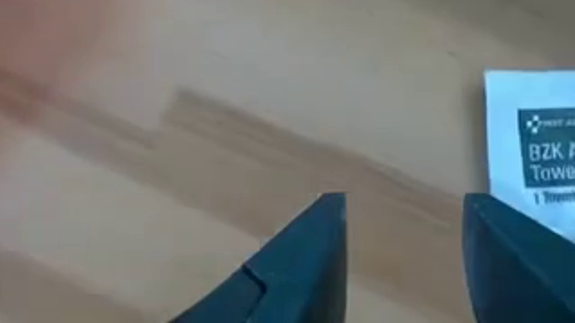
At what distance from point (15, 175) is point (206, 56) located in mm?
56

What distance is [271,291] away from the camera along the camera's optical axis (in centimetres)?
7.0

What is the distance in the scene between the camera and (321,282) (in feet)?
0.249

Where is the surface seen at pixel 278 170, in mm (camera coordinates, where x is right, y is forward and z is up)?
(-2, 148, -2)

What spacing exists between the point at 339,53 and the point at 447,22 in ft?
0.097

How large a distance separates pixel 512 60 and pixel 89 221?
0.377 ft

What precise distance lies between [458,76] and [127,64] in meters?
0.086

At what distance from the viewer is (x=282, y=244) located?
0.275ft

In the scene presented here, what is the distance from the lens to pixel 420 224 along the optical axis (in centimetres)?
14.3

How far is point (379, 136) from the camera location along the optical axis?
146 millimetres

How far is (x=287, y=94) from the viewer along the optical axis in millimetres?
149

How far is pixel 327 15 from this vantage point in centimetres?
15.0

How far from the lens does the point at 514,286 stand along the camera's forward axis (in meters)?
0.078

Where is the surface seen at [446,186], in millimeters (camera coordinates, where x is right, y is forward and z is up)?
(40, 143, -6)

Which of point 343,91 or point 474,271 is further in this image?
point 343,91

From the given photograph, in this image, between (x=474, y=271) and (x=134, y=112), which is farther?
(x=134, y=112)

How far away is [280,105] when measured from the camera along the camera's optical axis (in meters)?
0.149

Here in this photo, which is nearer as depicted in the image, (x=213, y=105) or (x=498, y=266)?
(x=498, y=266)

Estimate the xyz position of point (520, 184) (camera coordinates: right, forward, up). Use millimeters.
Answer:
(58, 140, -6)

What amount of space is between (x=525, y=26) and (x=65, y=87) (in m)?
0.120

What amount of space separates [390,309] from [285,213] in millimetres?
34
